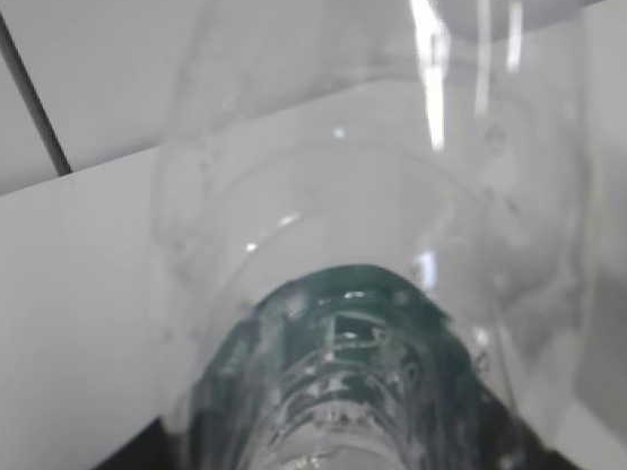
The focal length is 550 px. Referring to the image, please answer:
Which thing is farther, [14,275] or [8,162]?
[8,162]

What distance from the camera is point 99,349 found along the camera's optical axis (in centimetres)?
26.6

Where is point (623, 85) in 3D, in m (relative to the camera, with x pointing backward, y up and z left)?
(-0.402, 0.110, -0.227)

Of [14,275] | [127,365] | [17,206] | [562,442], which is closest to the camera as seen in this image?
[562,442]

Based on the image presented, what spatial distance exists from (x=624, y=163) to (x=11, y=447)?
1.196ft

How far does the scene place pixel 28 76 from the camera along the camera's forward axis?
30.4 centimetres

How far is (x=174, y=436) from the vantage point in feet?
0.273

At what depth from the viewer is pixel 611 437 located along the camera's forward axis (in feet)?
0.770

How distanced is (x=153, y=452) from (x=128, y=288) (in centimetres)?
22.1

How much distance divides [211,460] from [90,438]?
17.7 centimetres

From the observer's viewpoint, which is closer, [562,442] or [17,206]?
[562,442]

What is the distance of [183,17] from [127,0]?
3.3 cm

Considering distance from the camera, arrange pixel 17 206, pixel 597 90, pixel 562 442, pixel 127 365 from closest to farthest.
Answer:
pixel 562 442 < pixel 127 365 < pixel 17 206 < pixel 597 90

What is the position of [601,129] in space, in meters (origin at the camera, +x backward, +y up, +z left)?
(-0.370, 0.071, -0.194)

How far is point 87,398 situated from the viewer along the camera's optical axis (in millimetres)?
249

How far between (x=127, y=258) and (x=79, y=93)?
3.99 inches

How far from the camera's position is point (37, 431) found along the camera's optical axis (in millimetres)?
240

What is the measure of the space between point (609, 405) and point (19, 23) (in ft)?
1.093

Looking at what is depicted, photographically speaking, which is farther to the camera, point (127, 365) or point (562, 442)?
point (127, 365)

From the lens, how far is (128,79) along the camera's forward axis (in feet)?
1.086

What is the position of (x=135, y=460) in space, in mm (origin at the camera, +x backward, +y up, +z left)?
(-77, -31, 24)

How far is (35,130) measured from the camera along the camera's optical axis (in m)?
0.327

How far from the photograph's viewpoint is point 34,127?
0.325 meters
